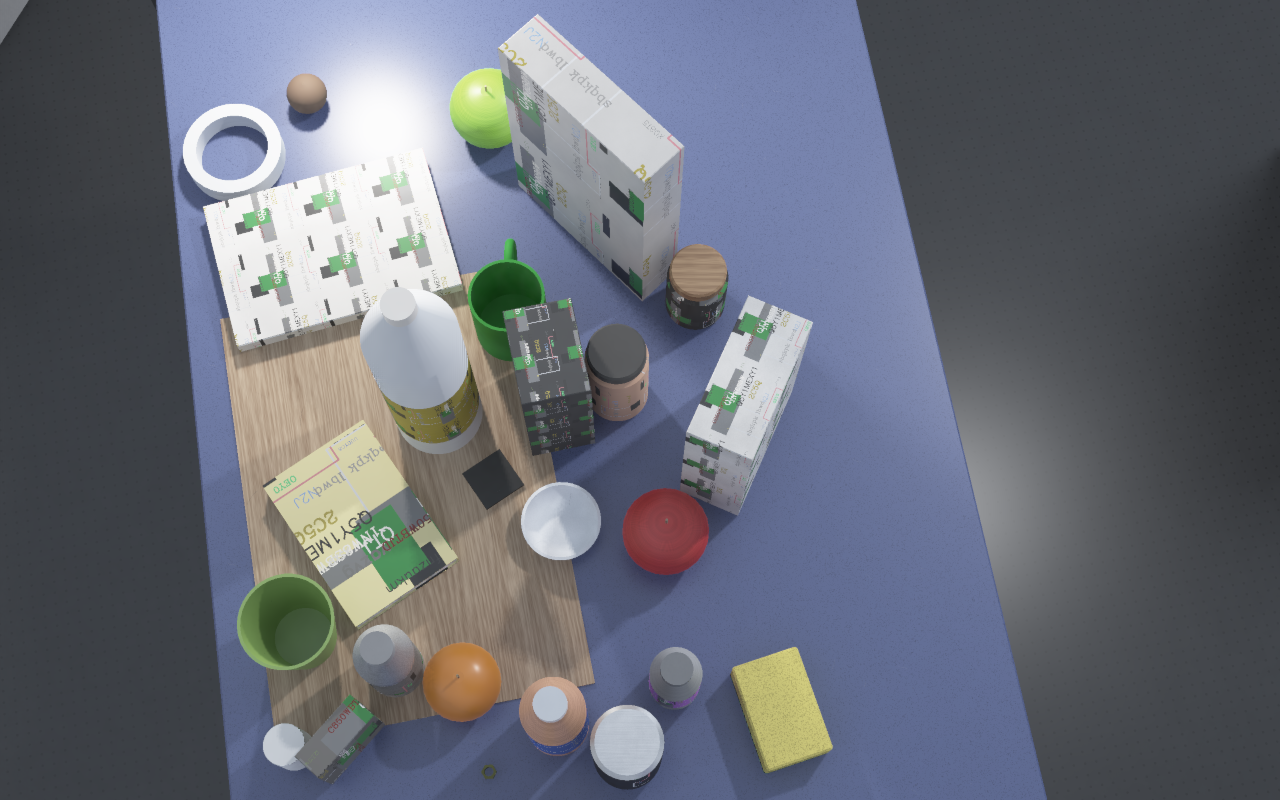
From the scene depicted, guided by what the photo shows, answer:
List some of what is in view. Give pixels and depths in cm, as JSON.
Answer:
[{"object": "bottle", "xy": [388, 660], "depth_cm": 146.0}]

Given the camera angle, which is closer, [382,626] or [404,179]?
[382,626]

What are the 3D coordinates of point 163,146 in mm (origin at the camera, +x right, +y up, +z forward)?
(-812, 432, 2779)

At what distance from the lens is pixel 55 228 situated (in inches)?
107.59

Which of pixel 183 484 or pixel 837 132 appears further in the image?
pixel 183 484

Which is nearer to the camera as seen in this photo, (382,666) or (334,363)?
(382,666)

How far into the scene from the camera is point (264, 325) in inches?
65.75

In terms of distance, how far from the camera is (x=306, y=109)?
1.736 metres

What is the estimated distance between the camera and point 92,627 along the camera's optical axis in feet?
8.307

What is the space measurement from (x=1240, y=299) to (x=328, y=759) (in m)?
1.838

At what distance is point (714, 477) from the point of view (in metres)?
1.536

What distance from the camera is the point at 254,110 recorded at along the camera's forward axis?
1737 mm

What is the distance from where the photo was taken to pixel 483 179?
174.0cm

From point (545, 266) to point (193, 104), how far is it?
0.428 m

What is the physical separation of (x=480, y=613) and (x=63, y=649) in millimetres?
1193

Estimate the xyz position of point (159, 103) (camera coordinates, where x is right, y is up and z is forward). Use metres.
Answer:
(-0.826, 0.510, 2.803)

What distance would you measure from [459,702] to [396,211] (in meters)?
0.525

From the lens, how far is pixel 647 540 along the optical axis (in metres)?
1.550
